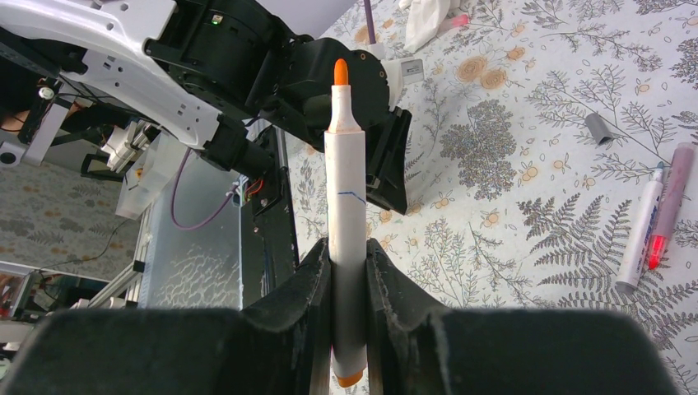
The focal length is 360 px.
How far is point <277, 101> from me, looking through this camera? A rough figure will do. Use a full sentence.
Relative to the camera, point <277, 101> sits at a depth of 28 cm.
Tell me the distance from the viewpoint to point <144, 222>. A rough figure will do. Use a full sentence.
The camera depth at point <144, 222> is 100 cm.
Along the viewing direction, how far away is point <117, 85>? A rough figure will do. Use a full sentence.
The range from the camera to point <117, 85> is 43 cm.
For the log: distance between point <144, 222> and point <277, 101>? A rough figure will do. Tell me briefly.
Straight-line distance, point <144, 222> to point <277, 101>: 91 cm.
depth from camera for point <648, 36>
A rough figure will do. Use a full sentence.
As far as I can tell, point <648, 36> is 34 cm from the camera.
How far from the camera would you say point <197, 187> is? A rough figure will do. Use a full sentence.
The camera sees point <197, 187> at a depth of 86 cm.
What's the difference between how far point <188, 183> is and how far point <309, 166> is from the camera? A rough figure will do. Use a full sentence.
Seen from the camera, point <188, 183> lies further off than point <309, 166> by about 31 cm.
